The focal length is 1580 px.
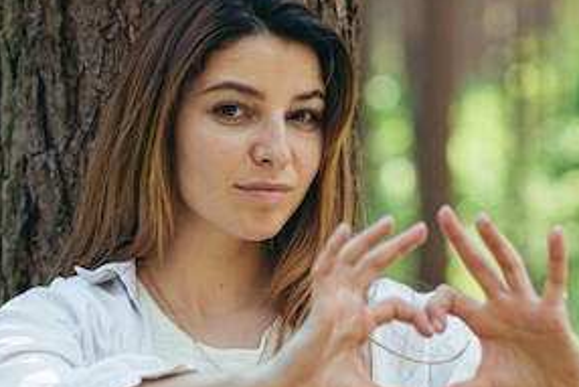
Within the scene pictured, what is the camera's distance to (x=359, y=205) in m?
2.89

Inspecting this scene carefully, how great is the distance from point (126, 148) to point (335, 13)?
0.56 m

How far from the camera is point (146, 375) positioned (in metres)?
2.10

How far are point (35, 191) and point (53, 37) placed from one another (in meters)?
0.29

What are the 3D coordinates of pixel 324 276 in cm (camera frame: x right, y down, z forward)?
(5, 11, 207)

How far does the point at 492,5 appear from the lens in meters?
44.0

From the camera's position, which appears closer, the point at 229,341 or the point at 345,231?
the point at 345,231

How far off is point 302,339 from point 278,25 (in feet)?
2.37

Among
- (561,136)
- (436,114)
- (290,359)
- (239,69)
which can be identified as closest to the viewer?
(290,359)

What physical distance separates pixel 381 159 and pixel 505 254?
96.9 ft

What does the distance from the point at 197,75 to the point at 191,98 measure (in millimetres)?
37

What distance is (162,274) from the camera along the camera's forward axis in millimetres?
2674

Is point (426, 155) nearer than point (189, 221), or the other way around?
point (189, 221)

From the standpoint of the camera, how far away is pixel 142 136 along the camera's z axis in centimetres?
260

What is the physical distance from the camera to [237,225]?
2551 mm

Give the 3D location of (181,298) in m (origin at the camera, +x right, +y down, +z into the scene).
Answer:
(-0.18, 0.18, 2.67)

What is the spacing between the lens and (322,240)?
268 centimetres

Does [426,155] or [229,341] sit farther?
[426,155]

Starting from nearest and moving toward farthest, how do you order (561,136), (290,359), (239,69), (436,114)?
(290,359)
(239,69)
(436,114)
(561,136)

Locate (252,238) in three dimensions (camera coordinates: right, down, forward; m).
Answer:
(-0.06, 0.07, 2.57)

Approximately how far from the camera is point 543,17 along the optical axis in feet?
119

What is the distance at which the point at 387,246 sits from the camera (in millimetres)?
2055

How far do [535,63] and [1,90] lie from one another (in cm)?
3283
